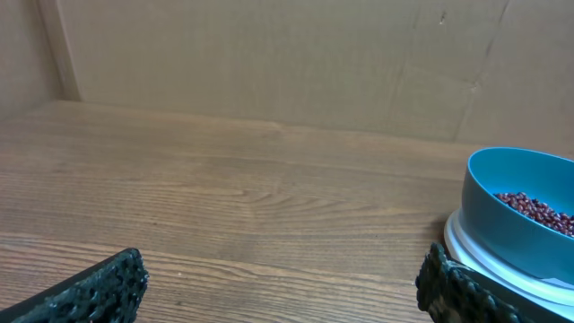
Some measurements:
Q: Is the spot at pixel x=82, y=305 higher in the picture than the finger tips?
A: No.
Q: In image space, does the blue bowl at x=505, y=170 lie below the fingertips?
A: No.
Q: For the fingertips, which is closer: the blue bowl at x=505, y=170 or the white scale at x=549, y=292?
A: The white scale.
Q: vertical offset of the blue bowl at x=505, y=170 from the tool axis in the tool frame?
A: Down: 9.0 cm.
